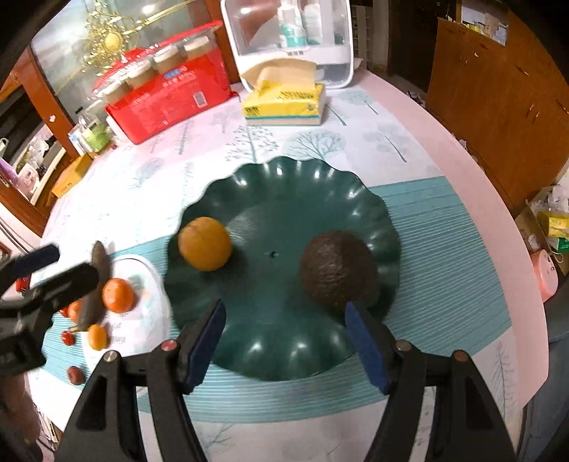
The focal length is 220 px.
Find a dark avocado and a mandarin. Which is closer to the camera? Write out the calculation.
Dark avocado: at (338, 269), depth ≈ 15.0 cm
Mandarin: at (118, 295), depth ≈ 19.5 cm
Depths: 15.0 < 19.5
Closer to the camera: dark avocado
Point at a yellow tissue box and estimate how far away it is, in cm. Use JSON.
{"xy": [284, 103], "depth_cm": 29.3}
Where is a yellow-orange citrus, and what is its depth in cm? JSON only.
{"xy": [204, 243], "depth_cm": 18.5}
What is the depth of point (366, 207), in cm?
20.9
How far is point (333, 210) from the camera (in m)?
0.227
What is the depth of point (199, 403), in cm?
16.0
